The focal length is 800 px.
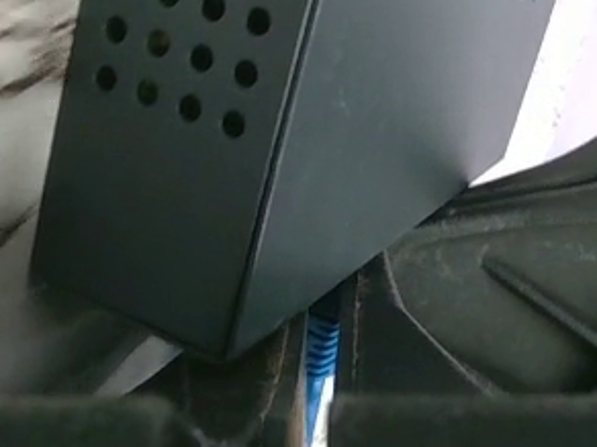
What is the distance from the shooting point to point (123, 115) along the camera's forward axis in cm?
8.1

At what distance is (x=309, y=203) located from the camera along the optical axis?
0.090 m

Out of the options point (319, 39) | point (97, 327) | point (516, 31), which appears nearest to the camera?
point (319, 39)

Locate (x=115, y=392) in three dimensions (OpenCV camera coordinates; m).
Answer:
(-0.026, 0.024, 0.120)

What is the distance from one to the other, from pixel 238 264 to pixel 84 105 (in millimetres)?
22

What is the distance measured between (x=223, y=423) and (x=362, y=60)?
0.136 feet

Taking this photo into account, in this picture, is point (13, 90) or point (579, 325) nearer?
point (13, 90)

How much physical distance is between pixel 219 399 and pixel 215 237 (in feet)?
0.052

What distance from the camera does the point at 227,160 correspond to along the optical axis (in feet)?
0.260

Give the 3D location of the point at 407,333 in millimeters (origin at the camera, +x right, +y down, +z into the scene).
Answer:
(14, 13, 99)

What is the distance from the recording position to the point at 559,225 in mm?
170

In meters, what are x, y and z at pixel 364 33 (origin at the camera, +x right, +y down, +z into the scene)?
(0.007, -0.021, 0.086)

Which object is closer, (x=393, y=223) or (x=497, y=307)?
(x=393, y=223)

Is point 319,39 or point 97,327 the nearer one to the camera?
point 319,39

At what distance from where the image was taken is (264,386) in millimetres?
85

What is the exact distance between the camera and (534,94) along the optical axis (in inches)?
17.87

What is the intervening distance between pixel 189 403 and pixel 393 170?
4.9 centimetres

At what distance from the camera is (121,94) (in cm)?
8.1

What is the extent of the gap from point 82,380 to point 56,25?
51 millimetres

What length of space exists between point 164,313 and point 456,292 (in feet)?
0.314

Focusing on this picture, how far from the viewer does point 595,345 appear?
172 millimetres

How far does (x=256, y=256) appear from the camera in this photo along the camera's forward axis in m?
0.082

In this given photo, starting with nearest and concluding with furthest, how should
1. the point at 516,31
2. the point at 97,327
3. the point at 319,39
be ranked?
the point at 319,39, the point at 97,327, the point at 516,31
